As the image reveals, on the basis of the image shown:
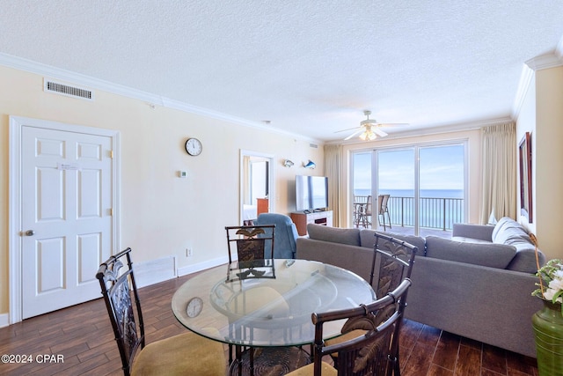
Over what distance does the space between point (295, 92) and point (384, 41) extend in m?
1.36

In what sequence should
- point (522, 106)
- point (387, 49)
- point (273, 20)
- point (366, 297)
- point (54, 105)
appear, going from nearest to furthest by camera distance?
point (366, 297) → point (273, 20) → point (387, 49) → point (54, 105) → point (522, 106)

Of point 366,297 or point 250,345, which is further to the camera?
point 366,297

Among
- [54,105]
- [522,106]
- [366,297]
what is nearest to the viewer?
[366,297]

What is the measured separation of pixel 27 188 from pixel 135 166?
105 cm

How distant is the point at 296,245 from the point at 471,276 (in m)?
1.84

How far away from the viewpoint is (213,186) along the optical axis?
4.29 m

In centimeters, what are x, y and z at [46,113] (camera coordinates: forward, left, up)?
(269, 245, 78)

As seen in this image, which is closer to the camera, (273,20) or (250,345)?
(250,345)

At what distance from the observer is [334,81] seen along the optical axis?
3010 millimetres

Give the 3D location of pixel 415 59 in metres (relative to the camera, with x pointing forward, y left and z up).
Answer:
(2.49, -1.30, 1.24)

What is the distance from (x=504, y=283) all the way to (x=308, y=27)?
97.5 inches

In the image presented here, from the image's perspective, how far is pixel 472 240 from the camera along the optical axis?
3885mm

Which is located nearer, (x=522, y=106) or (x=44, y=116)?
(x=44, y=116)

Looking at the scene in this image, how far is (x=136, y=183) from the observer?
3367 mm

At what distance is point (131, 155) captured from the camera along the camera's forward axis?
3.32 meters

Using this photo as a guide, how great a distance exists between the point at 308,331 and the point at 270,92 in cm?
290

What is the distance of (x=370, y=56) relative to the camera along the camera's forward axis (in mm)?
2441

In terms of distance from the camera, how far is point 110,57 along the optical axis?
2459mm

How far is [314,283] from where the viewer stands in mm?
1909

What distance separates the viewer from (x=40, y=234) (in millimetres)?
2656

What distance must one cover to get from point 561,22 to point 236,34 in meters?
2.48

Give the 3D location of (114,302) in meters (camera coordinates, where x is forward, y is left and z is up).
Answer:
(1.26, 0.82, -0.56)
